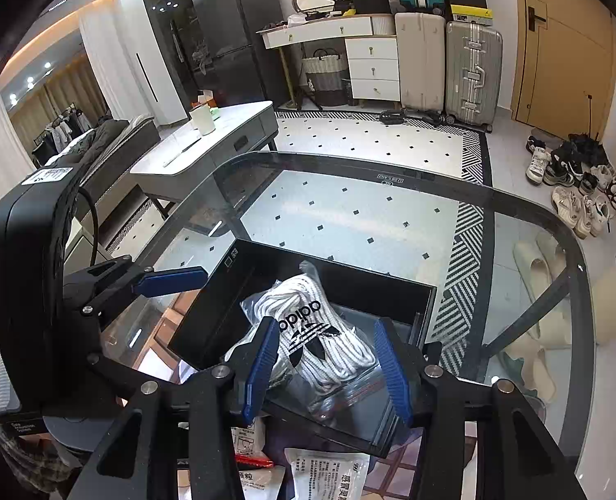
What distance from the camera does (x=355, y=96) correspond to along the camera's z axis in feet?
5.06

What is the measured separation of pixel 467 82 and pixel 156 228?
6.470 feet

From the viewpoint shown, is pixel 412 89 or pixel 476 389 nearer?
pixel 476 389

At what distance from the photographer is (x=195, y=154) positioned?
2.681ft

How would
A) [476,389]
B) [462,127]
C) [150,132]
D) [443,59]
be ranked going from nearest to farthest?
[476,389] < [443,59] < [462,127] < [150,132]

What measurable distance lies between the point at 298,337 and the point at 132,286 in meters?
0.13

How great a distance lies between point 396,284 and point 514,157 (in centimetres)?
148.3

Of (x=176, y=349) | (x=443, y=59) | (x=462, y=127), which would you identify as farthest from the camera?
(x=462, y=127)

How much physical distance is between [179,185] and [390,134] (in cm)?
112.4

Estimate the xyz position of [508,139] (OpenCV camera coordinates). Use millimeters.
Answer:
(1256, -739, 1114)

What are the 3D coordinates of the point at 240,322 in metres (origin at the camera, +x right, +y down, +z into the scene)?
(-0.070, 0.073, 0.246)

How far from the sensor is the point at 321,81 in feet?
5.25

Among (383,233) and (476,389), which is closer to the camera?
(476,389)

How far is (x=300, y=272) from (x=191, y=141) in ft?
3.31

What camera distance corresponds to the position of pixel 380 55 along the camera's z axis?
3.911ft

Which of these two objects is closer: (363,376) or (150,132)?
(363,376)

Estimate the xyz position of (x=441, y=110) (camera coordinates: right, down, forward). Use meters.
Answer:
(0.839, -0.922, 1.283)

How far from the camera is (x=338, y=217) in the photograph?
91.7 cm

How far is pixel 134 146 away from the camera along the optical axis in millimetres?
1326

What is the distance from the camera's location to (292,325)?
0.19m

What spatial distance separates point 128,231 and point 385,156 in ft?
5.19

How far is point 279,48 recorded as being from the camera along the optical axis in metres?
1.47

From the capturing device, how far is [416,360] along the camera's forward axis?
0.08 m
